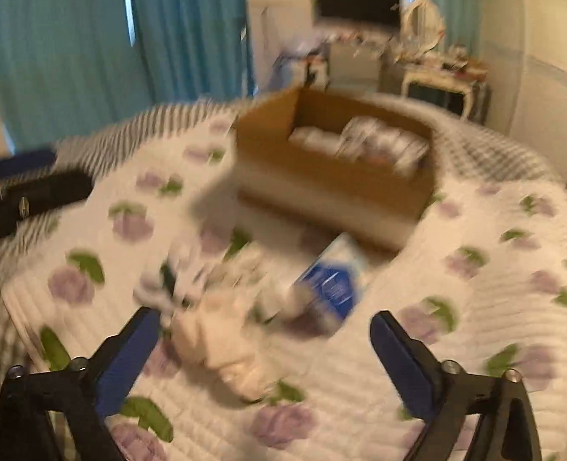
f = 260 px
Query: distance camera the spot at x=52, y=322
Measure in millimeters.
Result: 136 millimeters.
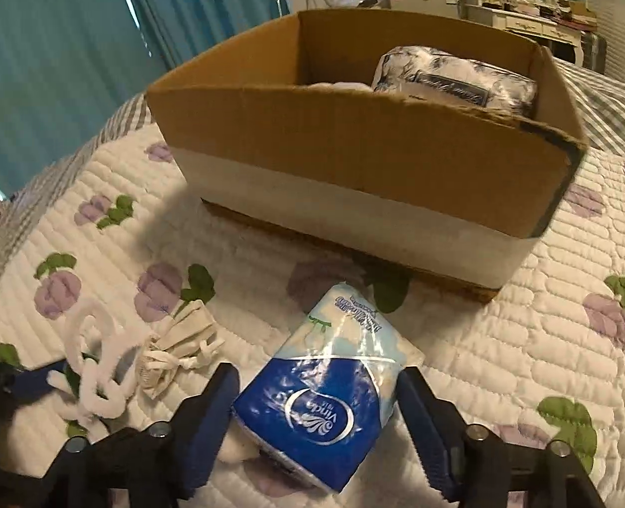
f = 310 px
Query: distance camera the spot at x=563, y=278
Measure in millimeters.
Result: 144 millimeters.
